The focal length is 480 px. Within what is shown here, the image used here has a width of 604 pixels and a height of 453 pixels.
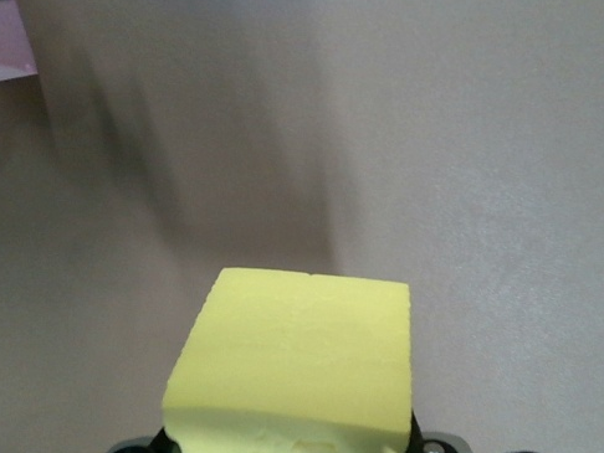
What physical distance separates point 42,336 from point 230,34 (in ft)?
0.624

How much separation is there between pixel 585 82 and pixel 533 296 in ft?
0.337

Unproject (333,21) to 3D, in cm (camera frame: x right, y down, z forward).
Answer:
(1.4, -9.0, 21.0)

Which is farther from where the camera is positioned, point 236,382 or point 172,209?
point 172,209

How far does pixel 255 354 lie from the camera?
4.90 inches

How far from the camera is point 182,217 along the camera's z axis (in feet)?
0.795

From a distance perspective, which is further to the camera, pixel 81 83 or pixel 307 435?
pixel 81 83

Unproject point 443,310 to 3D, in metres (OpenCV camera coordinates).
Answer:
(0.071, 0.043, 0.239)

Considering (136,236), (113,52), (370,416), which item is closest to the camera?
(370,416)

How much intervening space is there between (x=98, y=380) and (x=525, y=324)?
231 mm

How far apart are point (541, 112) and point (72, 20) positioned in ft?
0.709

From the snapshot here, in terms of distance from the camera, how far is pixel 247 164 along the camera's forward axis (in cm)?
23.1

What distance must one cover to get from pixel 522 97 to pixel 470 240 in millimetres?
69

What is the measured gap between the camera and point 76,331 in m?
0.266

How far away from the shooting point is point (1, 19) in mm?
209

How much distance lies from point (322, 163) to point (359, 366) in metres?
0.125

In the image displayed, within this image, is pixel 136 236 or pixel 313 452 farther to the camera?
pixel 136 236

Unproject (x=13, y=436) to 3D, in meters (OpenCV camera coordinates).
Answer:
(-0.169, 0.123, 0.288)

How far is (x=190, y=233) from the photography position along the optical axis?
244mm

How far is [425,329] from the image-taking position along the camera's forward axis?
24.3 cm

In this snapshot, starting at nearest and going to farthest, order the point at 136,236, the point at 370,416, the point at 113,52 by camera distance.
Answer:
the point at 370,416
the point at 113,52
the point at 136,236

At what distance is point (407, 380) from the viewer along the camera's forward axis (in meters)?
0.118

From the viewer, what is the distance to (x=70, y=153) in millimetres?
239
